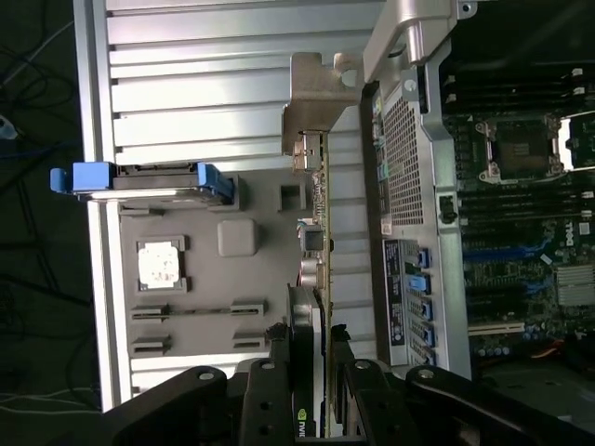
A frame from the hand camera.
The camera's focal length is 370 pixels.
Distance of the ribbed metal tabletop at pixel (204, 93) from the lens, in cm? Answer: It's about 42.6 cm away.
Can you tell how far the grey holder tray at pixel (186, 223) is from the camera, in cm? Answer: I'd say 41.7 cm.
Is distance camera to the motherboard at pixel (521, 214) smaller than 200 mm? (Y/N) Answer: N.
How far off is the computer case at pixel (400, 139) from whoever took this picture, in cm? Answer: 32.5 cm or so.
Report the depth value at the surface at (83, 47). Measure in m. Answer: Looks like 0.422 m.
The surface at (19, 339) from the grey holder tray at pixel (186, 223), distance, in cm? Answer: Around 123.5 cm.
